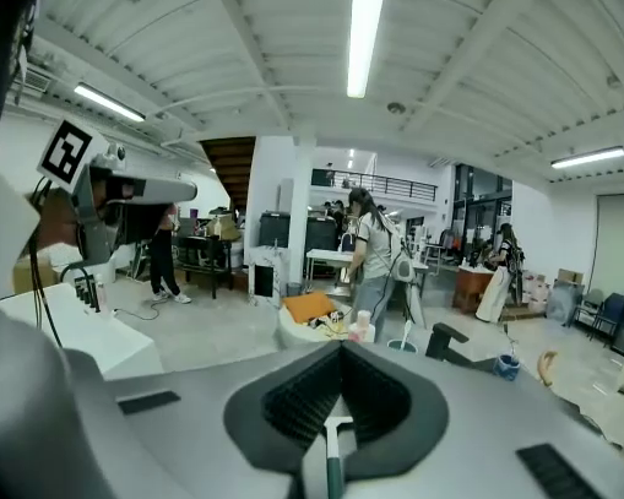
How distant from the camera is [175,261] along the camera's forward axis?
3159mm

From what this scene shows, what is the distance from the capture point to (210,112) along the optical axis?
2539mm

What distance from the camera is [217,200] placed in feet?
17.537

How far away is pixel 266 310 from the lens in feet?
8.240

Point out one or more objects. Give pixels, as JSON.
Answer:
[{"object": "squeegee", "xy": [335, 451]}]

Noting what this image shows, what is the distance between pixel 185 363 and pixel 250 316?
39.83 inches

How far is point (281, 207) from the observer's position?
14.012 feet

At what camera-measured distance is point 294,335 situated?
4.990 feet

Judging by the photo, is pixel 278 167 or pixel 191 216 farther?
pixel 278 167

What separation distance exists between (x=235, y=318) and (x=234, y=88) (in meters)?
2.964

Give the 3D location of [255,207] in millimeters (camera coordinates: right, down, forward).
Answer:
(-1029, -746, 3302)

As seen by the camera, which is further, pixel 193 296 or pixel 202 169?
pixel 202 169

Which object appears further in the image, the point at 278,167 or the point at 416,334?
the point at 278,167

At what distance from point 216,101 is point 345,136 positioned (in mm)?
2077

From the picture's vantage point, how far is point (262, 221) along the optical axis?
10.501ft

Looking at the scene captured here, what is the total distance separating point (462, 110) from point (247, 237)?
382.2 cm

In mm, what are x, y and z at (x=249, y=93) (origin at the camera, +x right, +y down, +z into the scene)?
(-927, -2110, 2082)

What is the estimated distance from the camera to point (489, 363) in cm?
42.9
